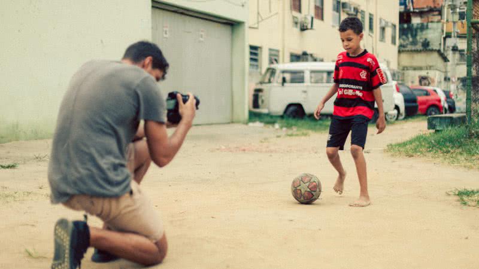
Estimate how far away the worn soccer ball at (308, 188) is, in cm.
553.1
